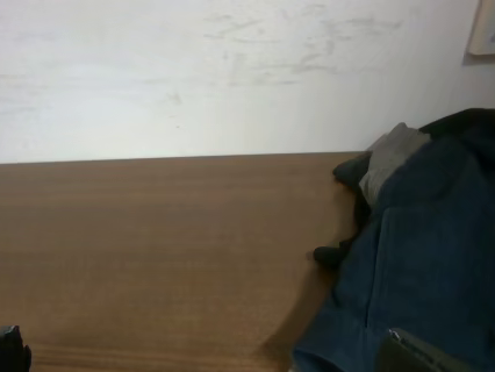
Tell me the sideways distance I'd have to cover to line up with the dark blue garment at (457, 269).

right by 19.5 cm

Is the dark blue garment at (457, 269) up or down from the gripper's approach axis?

down

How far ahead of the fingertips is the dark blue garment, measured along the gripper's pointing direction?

17.0 cm

